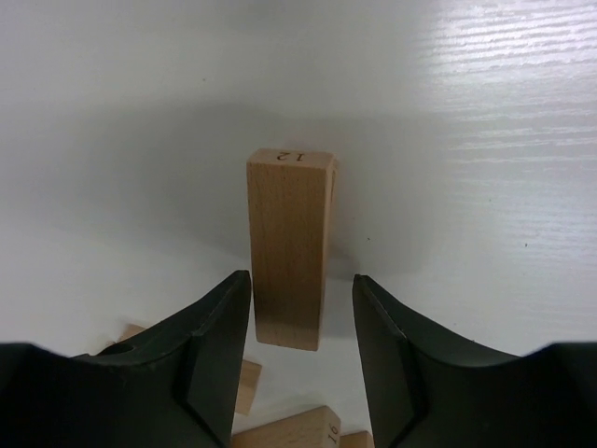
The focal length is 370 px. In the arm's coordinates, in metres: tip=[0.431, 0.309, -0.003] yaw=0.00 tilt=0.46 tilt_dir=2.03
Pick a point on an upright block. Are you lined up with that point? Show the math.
Upright block: pixel (289, 252)
Where the gripper would land: (298, 281)
Error right in the image ~ 0.002 m
Error up in the image ~ 0.024 m
Image right, in the arm's axes = (cos(yaw), sin(yaw)) = (cos(0.00), sin(0.00)) = (1.000, 0.000)
Image up, in the arm's axes = (-sin(yaw), cos(yaw)) = (0.000, 1.000)
Move = error right * image right + error up * image up = 0.002 * (1.000, 0.000) + 0.024 * (0.000, 1.000) = (0.002, 0.024) m
New position = tip + move = (0.431, 0.309) + (0.002, 0.024) = (0.433, 0.333) m
Length of the move = sqrt(0.002**2 + 0.024**2) = 0.024 m
Lined up (within 0.02 m)? 0.024 >= 0.02, so no
